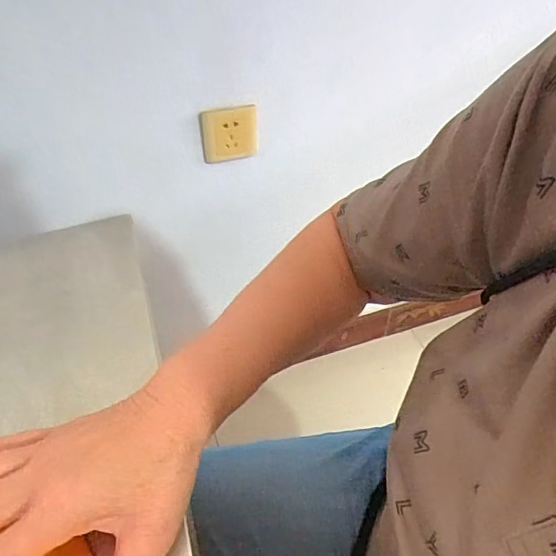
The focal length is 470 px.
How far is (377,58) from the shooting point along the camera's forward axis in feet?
2.00

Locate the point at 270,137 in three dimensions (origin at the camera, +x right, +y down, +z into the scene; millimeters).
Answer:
(-12, -227, 759)

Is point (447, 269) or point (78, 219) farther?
point (78, 219)

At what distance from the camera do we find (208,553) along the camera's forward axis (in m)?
0.40

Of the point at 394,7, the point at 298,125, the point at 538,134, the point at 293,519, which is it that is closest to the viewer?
the point at 538,134

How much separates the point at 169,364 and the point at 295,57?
397 millimetres

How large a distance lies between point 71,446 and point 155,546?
73 millimetres

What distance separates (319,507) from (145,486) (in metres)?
0.22

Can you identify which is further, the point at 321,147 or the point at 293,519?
the point at 321,147

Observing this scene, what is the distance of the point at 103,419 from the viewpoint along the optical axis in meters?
0.28

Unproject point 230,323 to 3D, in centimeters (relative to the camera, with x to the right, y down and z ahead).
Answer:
(-3.3, 3.1, 32.4)

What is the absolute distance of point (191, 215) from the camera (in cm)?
86.7

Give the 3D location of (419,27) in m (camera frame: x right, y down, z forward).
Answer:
(0.184, -0.325, 0.612)

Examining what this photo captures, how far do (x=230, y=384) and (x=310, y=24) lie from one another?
1.193 ft

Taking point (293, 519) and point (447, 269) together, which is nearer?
point (447, 269)

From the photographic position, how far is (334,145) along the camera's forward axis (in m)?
0.80

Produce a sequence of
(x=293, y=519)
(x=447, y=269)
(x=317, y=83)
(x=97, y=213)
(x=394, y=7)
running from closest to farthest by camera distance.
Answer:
(x=447, y=269) → (x=293, y=519) → (x=394, y=7) → (x=317, y=83) → (x=97, y=213)

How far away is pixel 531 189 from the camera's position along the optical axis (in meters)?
0.21

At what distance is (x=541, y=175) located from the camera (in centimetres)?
21.0

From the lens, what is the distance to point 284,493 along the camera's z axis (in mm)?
424

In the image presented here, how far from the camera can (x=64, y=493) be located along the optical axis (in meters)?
0.25

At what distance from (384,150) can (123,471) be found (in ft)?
2.48

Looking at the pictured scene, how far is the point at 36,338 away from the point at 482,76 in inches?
30.01
